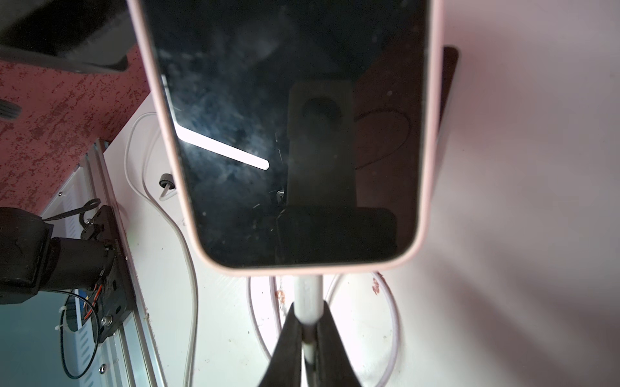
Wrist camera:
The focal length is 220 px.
(1) Estimate the camera's range to the spot at (399, 330).
Solution: Looks like 16.4 cm.
(2) Along the viewing direction, how far away is the spot at (479, 351)?
Solution: Maybe 14.3 cm.
(3) How far does the spot at (125, 307) lie from the point of view of this shot?
Solution: 28.6 cm or so.
(4) How far off is the spot at (540, 106) from the spot at (491, 117)?
Solution: ~3.1 cm
(5) What's the spatial distance between the spot at (486, 345) and the spot at (125, 307)?
Solution: I'd say 38.7 cm.
(6) Is the spot at (486, 345) more than 5.8 cm from where the picture was taken?
Solution: Yes.
(7) From the camera, how far is the spot at (540, 106)?
Solution: Around 16.8 cm.
(8) Is distance camera to the spot at (139, 317) smaller than 10 cm?
Solution: No.
